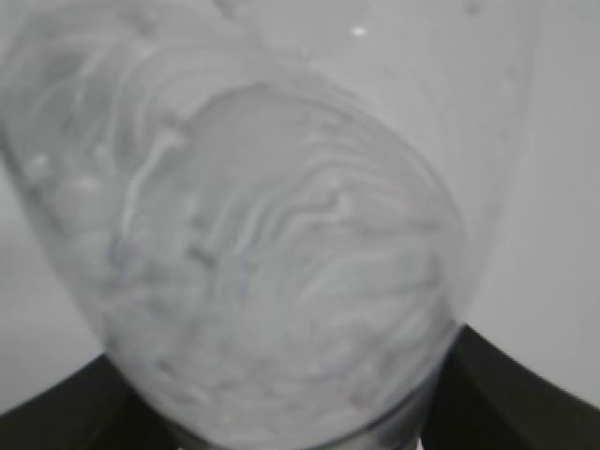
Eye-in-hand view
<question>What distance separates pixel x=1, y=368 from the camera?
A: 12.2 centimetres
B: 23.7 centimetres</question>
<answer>B</answer>
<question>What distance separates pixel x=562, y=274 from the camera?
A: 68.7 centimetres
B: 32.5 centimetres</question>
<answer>B</answer>
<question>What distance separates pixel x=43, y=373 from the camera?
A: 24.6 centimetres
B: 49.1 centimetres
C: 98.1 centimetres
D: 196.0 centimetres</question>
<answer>A</answer>
